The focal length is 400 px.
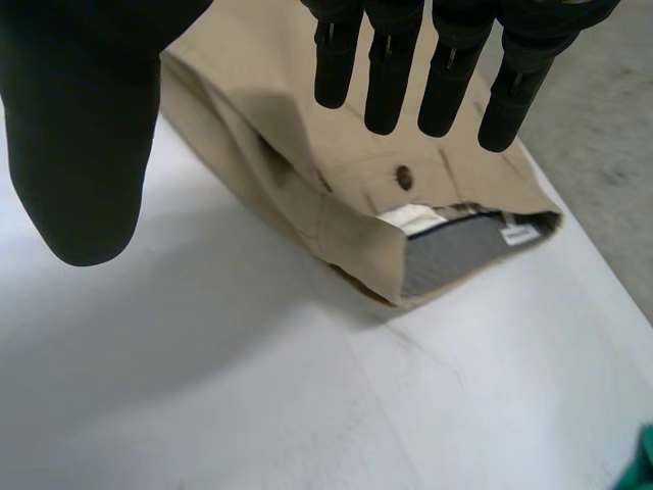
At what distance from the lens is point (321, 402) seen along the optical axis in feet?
0.607

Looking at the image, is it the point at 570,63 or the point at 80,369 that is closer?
the point at 80,369

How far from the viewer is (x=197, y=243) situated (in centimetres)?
18.6

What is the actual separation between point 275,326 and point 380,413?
6.9cm

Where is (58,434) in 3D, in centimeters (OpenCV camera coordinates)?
(-8.7, 6.3, 13.1)

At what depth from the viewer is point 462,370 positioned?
0.253 metres

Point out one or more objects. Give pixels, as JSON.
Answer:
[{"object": "waistband", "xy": [459, 251]}]

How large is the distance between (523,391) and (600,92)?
478mm

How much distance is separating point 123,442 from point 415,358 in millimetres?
155

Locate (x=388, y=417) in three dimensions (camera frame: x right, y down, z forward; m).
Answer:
(0.033, 0.089, 0.203)

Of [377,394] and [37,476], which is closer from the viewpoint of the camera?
[37,476]

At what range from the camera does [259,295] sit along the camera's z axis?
192 millimetres

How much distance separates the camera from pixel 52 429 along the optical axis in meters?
0.131

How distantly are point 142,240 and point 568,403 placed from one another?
32.9 centimetres

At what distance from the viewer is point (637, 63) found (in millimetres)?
518

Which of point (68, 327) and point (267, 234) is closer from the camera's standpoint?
point (68, 327)

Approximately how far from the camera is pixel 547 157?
2.008ft

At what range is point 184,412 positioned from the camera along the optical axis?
5.99 inches
